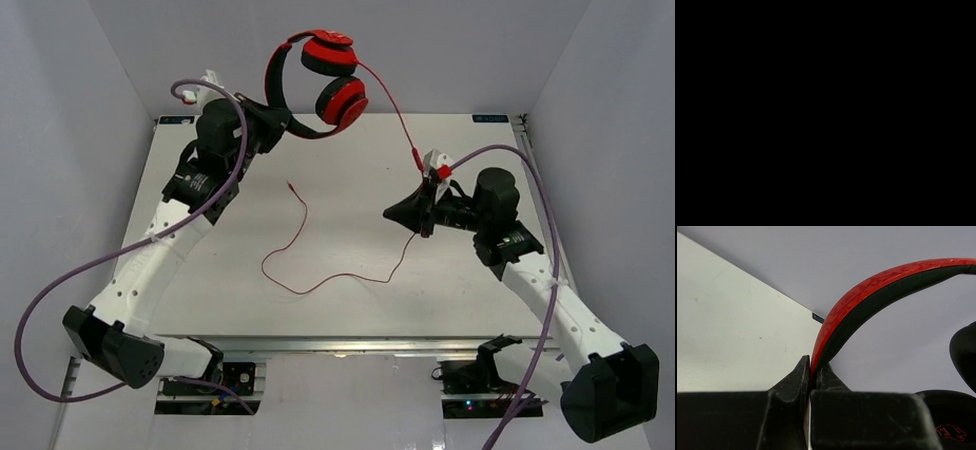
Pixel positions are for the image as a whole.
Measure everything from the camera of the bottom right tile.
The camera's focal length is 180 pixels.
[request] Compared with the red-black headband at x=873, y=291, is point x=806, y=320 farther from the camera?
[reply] yes
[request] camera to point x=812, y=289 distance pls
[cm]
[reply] Estimated at 73 centimetres.
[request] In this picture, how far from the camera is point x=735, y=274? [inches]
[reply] It's 23 inches away.
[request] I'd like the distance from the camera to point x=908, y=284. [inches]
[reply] Somewhere near 4 inches.
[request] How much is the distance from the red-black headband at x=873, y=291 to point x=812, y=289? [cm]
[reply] roughly 66 centimetres
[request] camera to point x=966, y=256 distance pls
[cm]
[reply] Approximately 60 centimetres.
